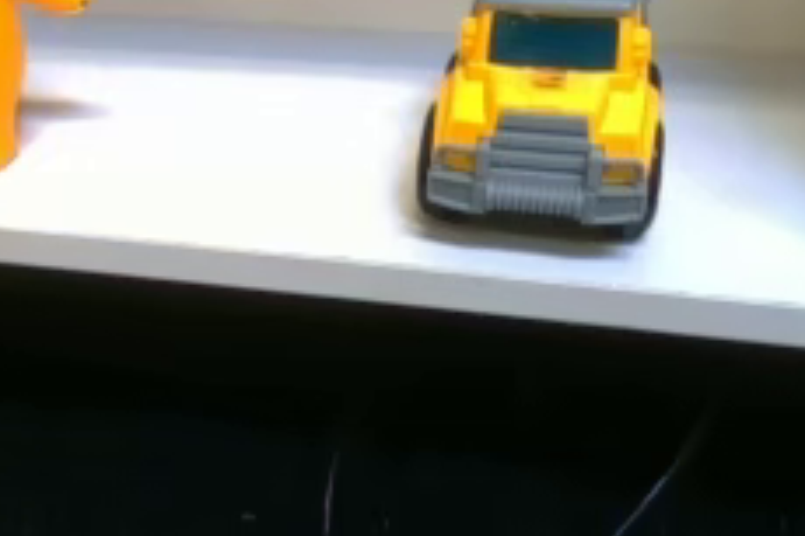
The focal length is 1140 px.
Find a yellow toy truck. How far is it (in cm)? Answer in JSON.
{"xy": [547, 138], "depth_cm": 28.0}
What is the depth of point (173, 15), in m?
0.487
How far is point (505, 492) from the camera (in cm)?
36.0
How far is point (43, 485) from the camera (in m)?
0.370
